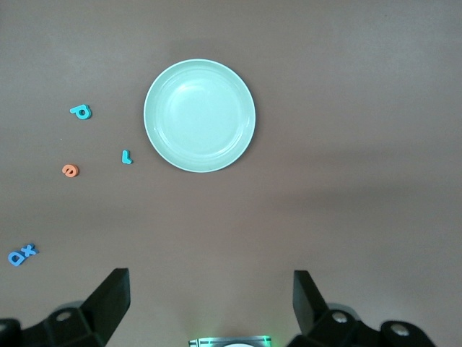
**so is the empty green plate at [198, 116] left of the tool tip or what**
Yes

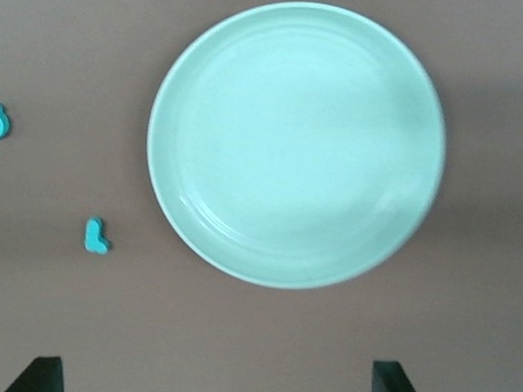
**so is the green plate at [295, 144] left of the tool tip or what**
No

